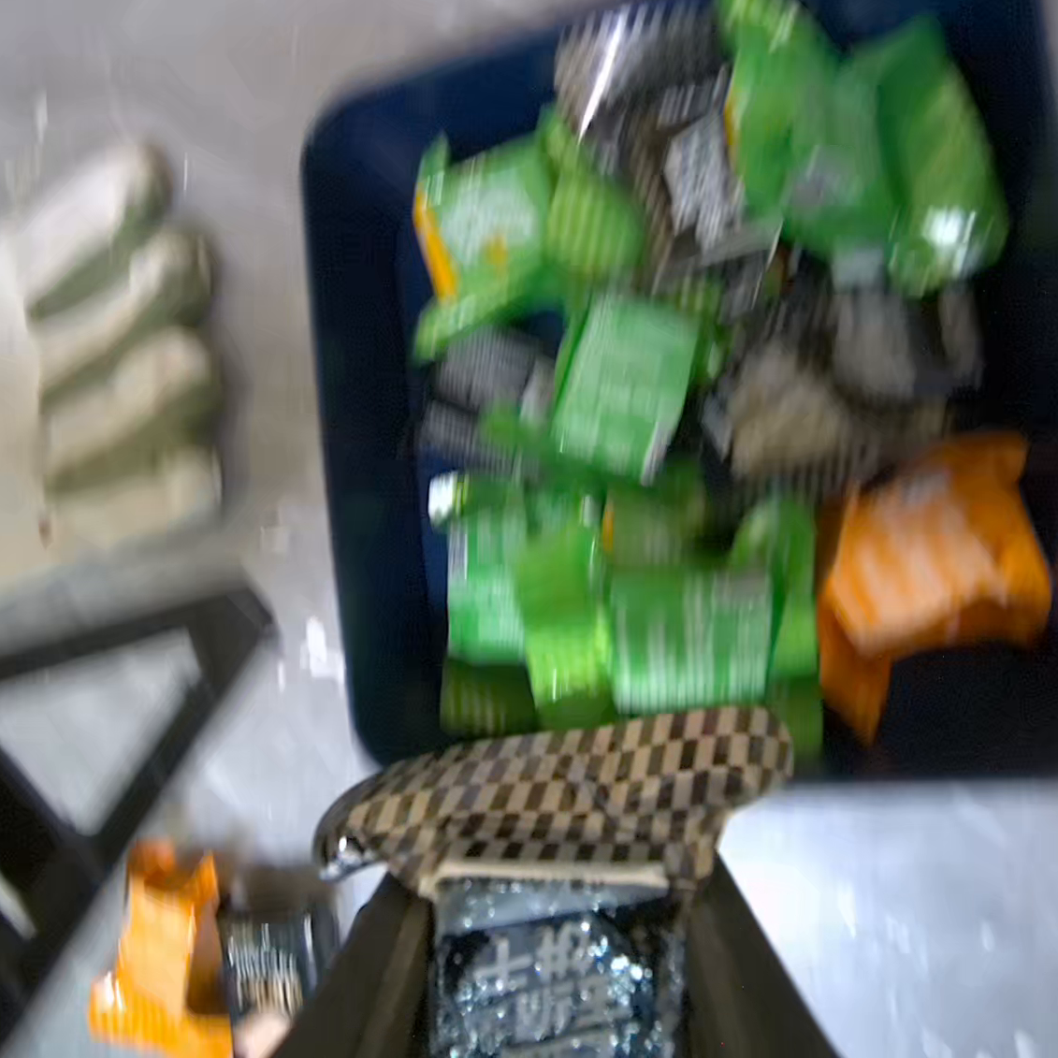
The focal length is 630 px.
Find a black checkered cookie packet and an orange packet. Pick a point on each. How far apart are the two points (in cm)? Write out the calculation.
Black checkered cookie packet: pixel (633, 790), depth ≈ 8.1 cm
Orange packet: pixel (939, 572), depth ≈ 16.8 cm
Offset in the image plane ≈ 9.6 cm
Depth offset = 16.8 - 8.1 = 8.7 cm
Distance = √(offset in the image plane² + depth offset²) = √(9.6² + 8.7²) = 13.0 cm
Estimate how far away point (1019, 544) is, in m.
0.163
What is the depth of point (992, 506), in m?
0.165
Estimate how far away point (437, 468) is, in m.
0.229
